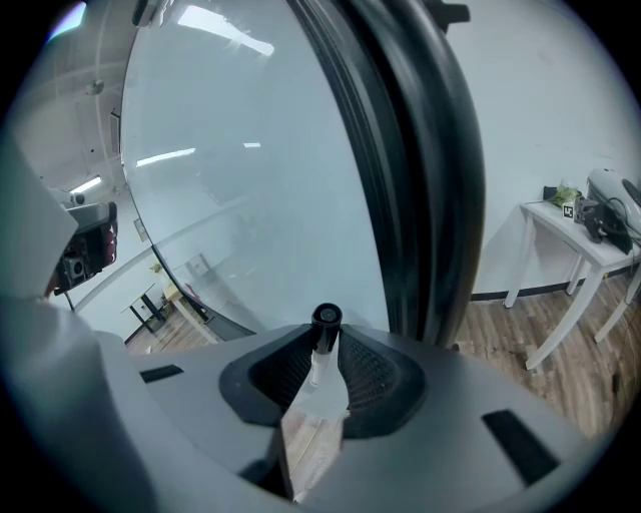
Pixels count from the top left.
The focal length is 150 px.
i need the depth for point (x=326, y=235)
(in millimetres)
81 millimetres

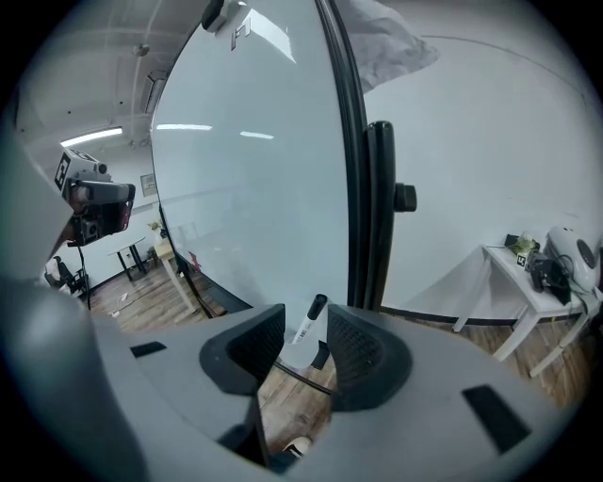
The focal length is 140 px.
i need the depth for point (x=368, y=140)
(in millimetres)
92 millimetres

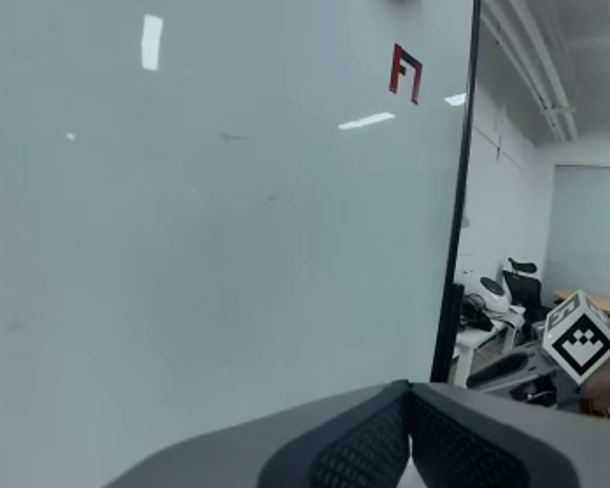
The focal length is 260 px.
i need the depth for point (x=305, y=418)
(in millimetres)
80 millimetres

